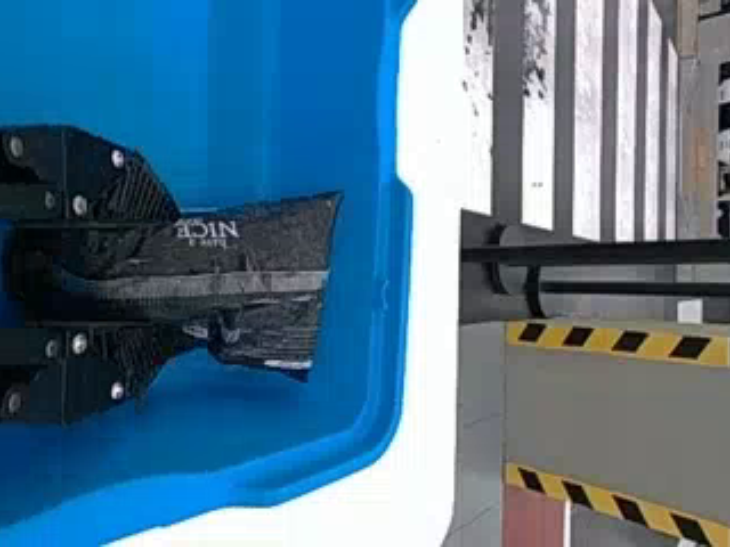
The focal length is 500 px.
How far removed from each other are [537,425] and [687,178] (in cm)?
505.4

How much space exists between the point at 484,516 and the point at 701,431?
88.5 cm

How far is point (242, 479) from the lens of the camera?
0.158 m

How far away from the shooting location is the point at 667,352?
1.878 meters

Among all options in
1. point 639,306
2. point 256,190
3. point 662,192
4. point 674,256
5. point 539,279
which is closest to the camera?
point 256,190

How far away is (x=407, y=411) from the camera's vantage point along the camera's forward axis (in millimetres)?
345

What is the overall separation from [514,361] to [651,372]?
0.522 metres

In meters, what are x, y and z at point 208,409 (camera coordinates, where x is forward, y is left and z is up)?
(0.198, 0.064, -0.055)

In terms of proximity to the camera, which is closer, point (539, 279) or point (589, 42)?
point (539, 279)

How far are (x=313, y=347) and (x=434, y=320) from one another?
0.177m

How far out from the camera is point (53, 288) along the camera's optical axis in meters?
0.163

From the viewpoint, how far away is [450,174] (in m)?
0.389

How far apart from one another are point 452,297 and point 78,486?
1.004ft

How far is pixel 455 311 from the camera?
0.397 meters

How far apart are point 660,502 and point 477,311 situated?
0.940 metres

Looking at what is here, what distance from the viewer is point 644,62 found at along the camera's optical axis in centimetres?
437.6

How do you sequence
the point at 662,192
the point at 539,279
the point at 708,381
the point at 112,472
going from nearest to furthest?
the point at 112,472
the point at 708,381
the point at 539,279
the point at 662,192

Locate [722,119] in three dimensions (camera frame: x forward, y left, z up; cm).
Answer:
(802.4, -554.7, 241.0)

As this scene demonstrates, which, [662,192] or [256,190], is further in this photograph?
[662,192]

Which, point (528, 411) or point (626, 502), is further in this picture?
point (528, 411)

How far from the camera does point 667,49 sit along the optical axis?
5.143 metres

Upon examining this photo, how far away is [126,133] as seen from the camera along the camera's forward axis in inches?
7.74

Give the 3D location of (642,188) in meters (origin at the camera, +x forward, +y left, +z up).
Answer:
(4.343, -2.346, 0.731)
